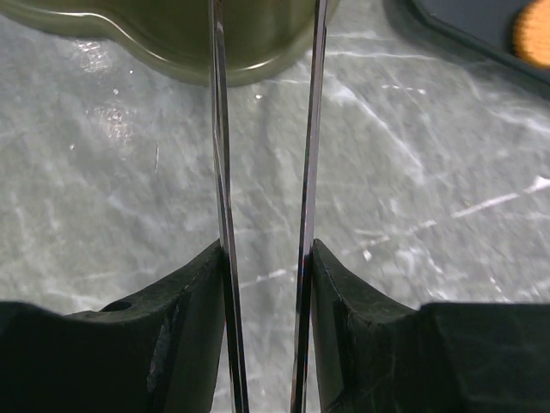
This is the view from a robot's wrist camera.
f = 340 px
What's the depth to the olive tiered stand at (172,43)? Answer: ~20.4 centimetres
At what distance from the camera does the spot at (285,269) appear? Answer: ~25.3 centimetres
Is distance camera to the spot at (293,228) smaller than 30 centimetres? Write 1 for yes and 0 for no. Answer: 1
If I drew a straight line from the olive tiered stand at (172,43) to the spot at (375,58), how long would it be? Answer: ~13.7 centimetres
How far apart are the spot at (293,228) and the spot at (285,269) in real space, point to point? Answer: ~3.2 centimetres
What distance is the spot at (515,33) from the camera at? Answer: ~24.7 centimetres
Give me the range from the camera to the spot at (375,58). Answer: ~23.6 centimetres
